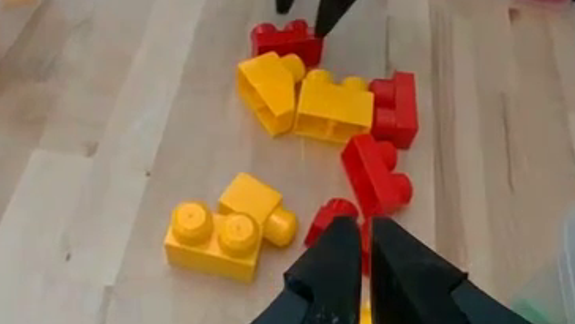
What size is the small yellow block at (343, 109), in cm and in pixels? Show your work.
Physical size ≈ 6.3 cm
Edge pixels: (299, 100), (371, 115)
Size in pixels = √((371 − 299)² + (115 − 100)²) = 74 px
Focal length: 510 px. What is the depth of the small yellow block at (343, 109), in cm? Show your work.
Depth = focal length × physical size ÷ size in pixels = 510 × 6.3 ÷ 74 = 43.4 cm
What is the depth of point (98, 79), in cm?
45.1
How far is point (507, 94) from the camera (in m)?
0.512
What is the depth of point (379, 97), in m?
0.452
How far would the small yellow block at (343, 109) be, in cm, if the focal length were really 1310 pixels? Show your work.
Depth = focal length × physical size ÷ size in pixels = 1310 × 6.3 ÷ 74 = 111.5 cm
